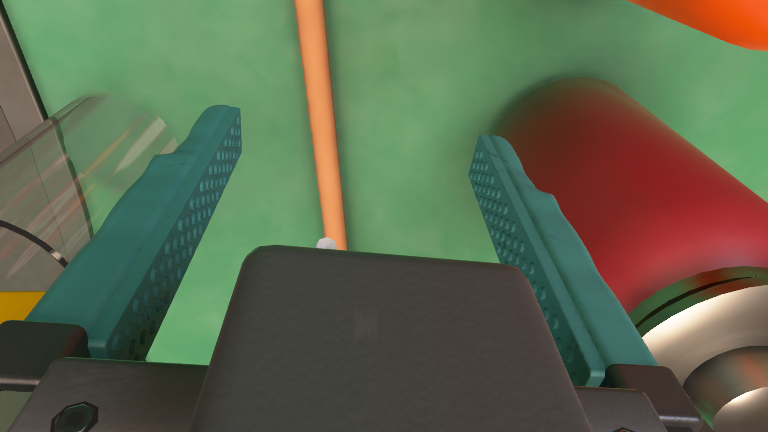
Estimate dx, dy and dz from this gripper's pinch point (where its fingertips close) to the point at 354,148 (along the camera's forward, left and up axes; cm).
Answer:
(15.1, 1.1, 1.9)

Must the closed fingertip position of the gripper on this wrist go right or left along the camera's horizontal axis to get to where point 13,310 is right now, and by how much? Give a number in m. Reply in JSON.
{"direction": "left", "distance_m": 0.144}

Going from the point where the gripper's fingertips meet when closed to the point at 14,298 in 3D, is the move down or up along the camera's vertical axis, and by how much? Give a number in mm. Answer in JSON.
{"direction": "down", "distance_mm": 60}

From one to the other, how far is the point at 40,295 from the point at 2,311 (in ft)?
0.045

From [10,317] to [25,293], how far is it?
14mm

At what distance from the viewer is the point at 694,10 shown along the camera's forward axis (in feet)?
0.444

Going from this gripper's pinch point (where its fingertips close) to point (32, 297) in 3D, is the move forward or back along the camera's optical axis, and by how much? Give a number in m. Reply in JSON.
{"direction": "forward", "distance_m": 0.035}

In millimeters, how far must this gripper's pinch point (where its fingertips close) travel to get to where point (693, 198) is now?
123

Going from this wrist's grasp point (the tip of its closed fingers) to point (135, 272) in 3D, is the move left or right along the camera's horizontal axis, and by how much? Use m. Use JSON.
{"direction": "left", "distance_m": 0.038}

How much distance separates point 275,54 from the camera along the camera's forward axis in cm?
28.1

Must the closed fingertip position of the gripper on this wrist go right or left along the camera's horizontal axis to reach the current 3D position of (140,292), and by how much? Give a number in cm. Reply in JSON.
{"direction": "left", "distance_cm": 3.6}

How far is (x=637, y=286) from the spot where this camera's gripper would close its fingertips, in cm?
11.2

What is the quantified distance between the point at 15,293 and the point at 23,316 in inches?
0.69

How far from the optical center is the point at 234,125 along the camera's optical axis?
0.496ft

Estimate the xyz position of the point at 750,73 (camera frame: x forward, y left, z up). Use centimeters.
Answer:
(29.7, -22.9, 8.9)

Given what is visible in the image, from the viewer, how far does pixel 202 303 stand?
0.392m

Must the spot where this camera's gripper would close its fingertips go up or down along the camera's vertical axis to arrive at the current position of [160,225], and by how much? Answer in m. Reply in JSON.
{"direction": "down", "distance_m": 0.028}

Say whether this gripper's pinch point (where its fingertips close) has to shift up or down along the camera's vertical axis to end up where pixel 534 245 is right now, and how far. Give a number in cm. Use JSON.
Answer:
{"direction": "down", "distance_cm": 3.3}

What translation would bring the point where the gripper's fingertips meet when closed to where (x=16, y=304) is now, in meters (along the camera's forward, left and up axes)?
(0.032, 0.145, -0.063)

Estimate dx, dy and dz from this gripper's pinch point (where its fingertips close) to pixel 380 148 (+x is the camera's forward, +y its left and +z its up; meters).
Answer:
(0.151, -0.006, 0.020)
